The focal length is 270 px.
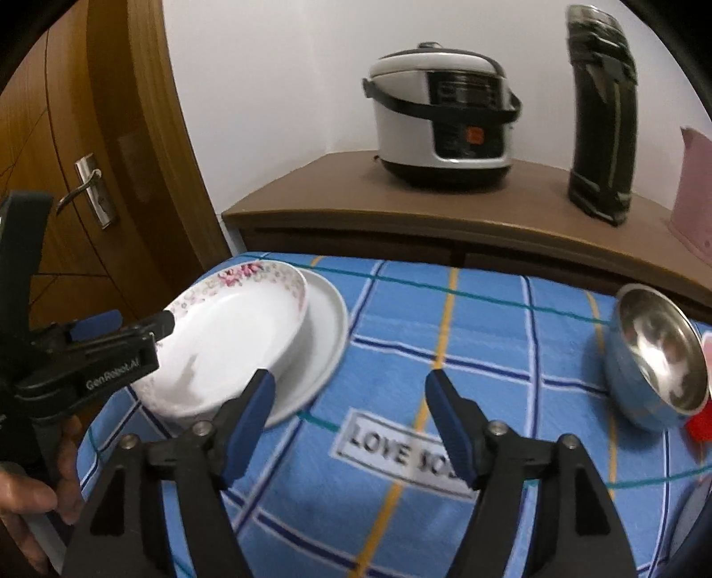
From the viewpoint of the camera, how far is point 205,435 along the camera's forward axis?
0.07 m

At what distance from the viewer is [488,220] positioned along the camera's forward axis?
25.5cm

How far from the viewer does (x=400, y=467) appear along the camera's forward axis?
0.14 m

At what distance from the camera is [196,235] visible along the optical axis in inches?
14.54

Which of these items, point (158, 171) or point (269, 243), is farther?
point (269, 243)

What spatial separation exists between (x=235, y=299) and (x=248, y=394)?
19.2 cm

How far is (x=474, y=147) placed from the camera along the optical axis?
0.27m

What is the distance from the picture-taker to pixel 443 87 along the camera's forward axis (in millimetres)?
226

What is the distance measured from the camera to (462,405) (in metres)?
0.09

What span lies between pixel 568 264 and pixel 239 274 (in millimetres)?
365

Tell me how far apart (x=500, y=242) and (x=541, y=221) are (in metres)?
0.07

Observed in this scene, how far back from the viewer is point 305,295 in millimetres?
199

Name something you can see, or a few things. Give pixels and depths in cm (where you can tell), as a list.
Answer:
- plain white plate [327,329]: 23.4 cm
- rice cooker [441,125]: 25.9 cm
- dark tall flask [603,111]
- blue checked tablecloth [445,356]: 19.5 cm
- brown cabinet [445,222]: 27.5 cm

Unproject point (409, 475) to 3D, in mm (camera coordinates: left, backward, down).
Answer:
(-37, -136, 102)

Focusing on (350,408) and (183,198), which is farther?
(183,198)

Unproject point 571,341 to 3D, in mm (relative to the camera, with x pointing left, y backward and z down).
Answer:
(-192, -175, 32)

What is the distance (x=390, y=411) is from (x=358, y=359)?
5.2 centimetres

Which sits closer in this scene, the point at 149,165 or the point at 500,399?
the point at 500,399
